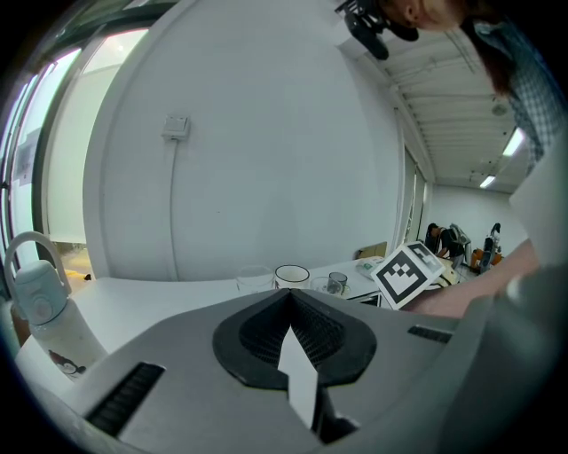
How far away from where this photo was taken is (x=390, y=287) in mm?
142

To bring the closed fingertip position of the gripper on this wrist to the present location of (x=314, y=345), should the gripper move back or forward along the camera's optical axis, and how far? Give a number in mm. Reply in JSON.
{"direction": "back", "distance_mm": 39}

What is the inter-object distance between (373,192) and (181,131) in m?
1.176

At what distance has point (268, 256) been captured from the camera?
56.5 cm

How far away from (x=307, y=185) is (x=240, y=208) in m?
0.322

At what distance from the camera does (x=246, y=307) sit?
75 mm

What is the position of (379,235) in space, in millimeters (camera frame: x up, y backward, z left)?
(-89, -1082, -850)

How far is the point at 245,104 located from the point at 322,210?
59.4cm

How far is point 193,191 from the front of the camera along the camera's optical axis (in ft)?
1.297

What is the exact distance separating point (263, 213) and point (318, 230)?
1.017ft

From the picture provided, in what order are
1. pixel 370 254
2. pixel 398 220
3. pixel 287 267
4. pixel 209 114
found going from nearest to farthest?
pixel 287 267, pixel 209 114, pixel 370 254, pixel 398 220

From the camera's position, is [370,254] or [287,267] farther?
[370,254]

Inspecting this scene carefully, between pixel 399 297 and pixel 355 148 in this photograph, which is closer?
pixel 399 297

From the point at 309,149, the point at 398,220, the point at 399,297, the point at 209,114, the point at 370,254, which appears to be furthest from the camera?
the point at 398,220

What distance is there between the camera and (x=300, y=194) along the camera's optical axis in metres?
0.593

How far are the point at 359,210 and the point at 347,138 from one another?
0.474 metres

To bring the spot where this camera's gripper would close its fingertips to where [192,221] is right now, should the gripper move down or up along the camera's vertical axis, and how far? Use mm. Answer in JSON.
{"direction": "up", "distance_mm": 69}

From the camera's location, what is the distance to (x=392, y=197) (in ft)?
3.766

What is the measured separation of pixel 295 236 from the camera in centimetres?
61.6

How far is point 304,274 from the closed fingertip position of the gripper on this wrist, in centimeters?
20.4

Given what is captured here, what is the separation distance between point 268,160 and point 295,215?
25.9 centimetres

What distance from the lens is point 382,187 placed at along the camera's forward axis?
39.29 inches

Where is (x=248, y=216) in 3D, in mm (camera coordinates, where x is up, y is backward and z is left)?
(34, -499, 147)

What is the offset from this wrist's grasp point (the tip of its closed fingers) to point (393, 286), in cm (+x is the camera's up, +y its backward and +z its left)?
(-2.7, -2.9, -13.2)

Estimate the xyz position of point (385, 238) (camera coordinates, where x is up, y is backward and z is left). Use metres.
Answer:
(-0.126, -1.179, -1.008)

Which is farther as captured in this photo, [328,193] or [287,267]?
[328,193]

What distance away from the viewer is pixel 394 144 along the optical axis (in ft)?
3.563
